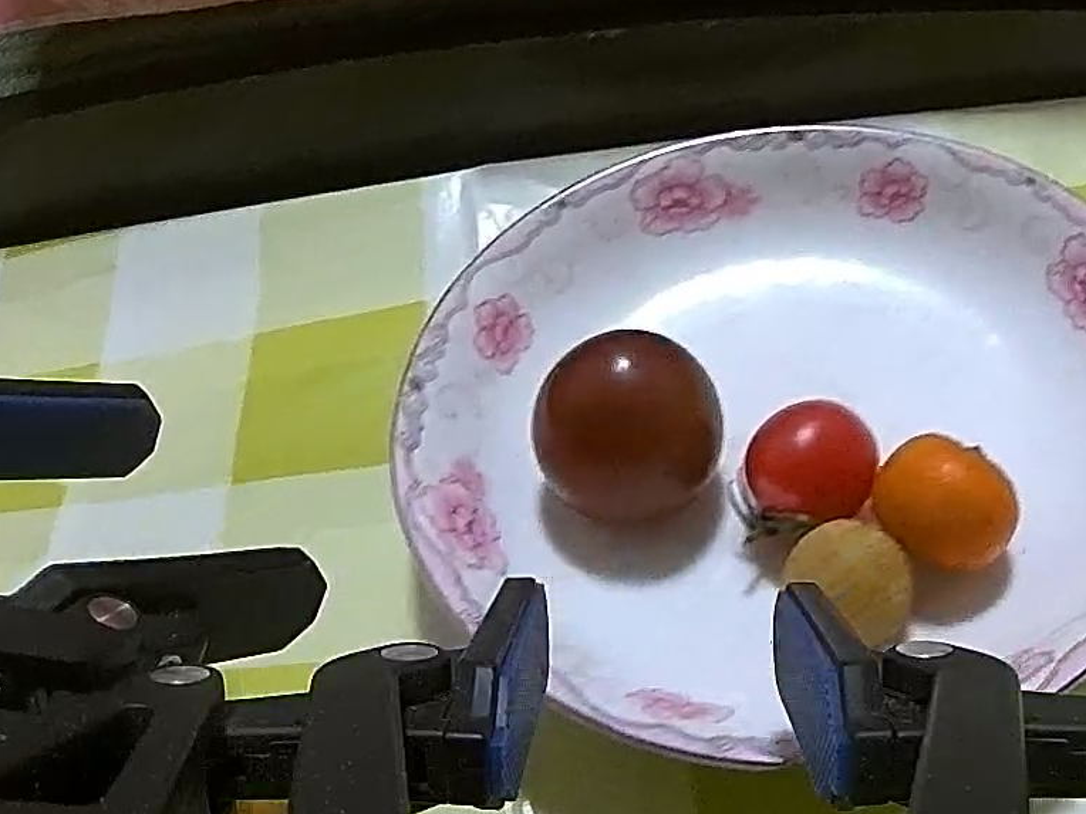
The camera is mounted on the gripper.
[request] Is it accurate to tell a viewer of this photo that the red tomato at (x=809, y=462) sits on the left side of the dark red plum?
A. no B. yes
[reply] A.
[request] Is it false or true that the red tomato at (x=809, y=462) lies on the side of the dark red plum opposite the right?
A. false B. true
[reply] A.
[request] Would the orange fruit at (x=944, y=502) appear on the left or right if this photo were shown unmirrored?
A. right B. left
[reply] A.
